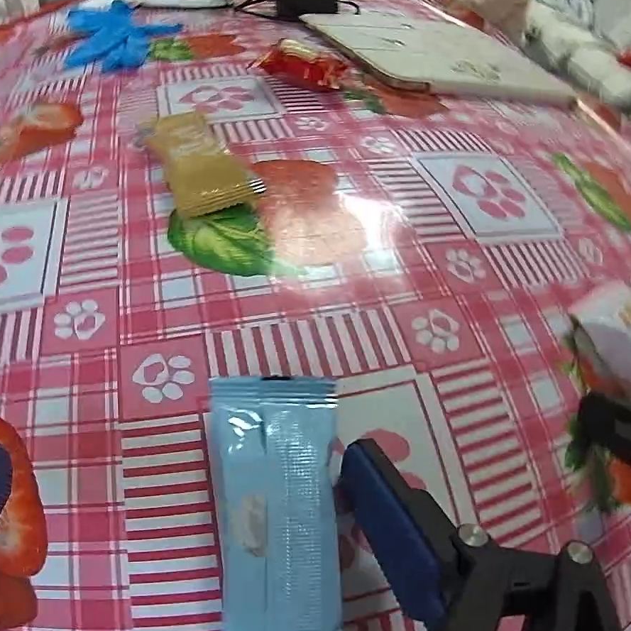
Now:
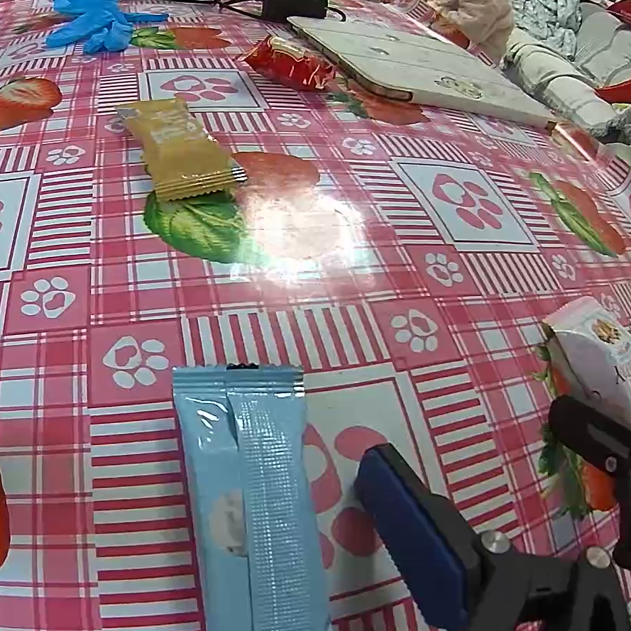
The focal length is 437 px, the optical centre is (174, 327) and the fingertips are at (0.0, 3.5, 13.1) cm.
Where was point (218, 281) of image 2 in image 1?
[241, 294]
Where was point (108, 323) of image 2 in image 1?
[137, 341]
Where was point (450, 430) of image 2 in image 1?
[472, 429]
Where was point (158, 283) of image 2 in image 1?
[183, 300]
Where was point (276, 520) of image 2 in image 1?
[296, 524]
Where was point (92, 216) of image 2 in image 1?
[118, 237]
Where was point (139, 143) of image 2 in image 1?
[160, 161]
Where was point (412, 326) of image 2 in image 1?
[432, 326]
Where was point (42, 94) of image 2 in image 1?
[63, 118]
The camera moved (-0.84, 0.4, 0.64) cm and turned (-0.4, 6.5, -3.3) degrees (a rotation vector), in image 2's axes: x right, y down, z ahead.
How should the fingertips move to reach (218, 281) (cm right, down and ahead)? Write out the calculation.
Same point in image 1: (241, 294)
Lens distortion: small
Corrected for the turn = (241, 294) rotated by (0.4, -6.5, 3.3) degrees = (193, 294)
Shift in x = 193 - 218 = -25 px
Pixels from centre = 193 - 174 = 19 px
Depth = (focal length * move right - pixels from centre * move ahead) / shift = (437 * (-0.84) - 19 * 0.64) / (-25) = (-367.08 - 12.16) / (-25) = -379.24 / (-25) = 15.2 cm
Right of the camera = (x - centre x) * depth / focal length = (218 - 174) * 15.2 / 437 = 1.5 cm
Down from the camera = (y - centre y) * depth / focal length = (281 - 327) * 15.2 / 437 = -1.6 cm
Offset = (right, down, depth) - fingertips = (1.5, -1.6, 15.2) - (0.0, 3.5, 13.1) = (1.5, -5.1, 2.1) cm
If I closed now, would that point be between the fingertips? no
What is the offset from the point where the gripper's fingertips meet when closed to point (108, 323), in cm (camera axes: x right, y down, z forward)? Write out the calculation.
Same point in image 1: (137, 341)
Lens distortion: small
Corrected for the turn = (137, 341) rotated by (0.4, -6.5, 3.3) degrees = (86, 335)
Shift in x = 86 - 108 = -22 px
Pixels from centre = 86 - 174 = -88 px
Depth = (focal length * move right - pixels from centre * move ahead) / shift = (437 * (-0.84) - (-88) * 0.64) / (-22) = (-367.08 - (-56.32)) / (-22) = -310.76 / (-22) = 14.1 cm
Right of the camera = (x - centre x) * depth / focal length = (108 - 174) * 14.1 / 437 = -2.1 cm
Down from the camera = (y - centre y) * depth / focal length = (323 - 327) * 14.1 / 437 = -0.1 cm
Offset = (right, down, depth) - fingertips = (-2.1, -0.1, 14.1) - (0.0, 3.5, 13.1) = (-2.1, -3.6, 1.0) cm
If I closed now, would that point be between the fingertips? no
